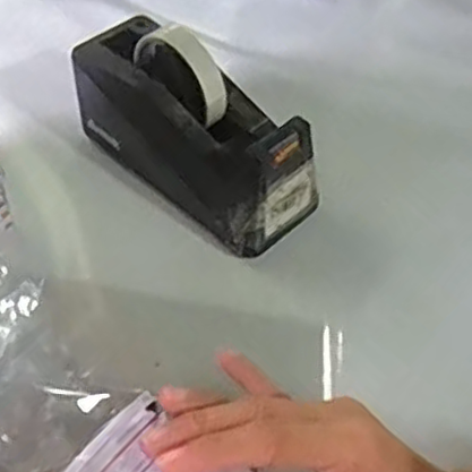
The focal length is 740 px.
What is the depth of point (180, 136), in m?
0.528
